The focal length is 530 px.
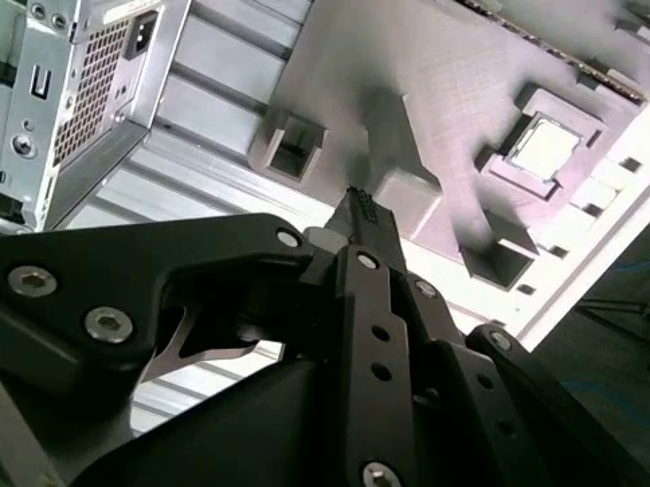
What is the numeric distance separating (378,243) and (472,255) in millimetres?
269

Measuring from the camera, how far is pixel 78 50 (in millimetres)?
183

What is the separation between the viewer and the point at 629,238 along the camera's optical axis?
1.314ft

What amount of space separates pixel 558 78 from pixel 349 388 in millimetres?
321

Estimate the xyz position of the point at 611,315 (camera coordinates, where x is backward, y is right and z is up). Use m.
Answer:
(-1.455, 0.790, -0.200)

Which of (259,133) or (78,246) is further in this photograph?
(259,133)

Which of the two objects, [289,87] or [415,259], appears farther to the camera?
[415,259]

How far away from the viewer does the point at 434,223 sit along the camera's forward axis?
394 mm

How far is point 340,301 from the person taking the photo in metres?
0.105

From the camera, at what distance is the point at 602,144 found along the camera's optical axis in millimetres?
358

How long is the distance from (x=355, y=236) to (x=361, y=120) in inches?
8.92

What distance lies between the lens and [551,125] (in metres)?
0.340

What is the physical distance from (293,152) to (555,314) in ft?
0.847

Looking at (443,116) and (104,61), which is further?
(443,116)

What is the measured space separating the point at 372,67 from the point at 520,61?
9.2 centimetres

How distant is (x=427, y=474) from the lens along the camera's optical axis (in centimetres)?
8.0

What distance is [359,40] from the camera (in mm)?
331

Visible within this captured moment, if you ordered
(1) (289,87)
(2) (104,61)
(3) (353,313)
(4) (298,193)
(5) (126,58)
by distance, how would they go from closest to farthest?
(3) (353,313), (2) (104,61), (5) (126,58), (1) (289,87), (4) (298,193)

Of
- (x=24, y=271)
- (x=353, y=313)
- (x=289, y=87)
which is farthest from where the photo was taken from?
(x=289, y=87)

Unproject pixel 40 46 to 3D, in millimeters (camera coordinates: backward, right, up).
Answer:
(-178, -95, 66)

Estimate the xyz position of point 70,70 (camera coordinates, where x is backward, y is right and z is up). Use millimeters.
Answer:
(-183, -88, 60)

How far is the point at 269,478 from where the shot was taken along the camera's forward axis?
0.067m

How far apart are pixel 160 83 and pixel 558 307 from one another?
0.349 m
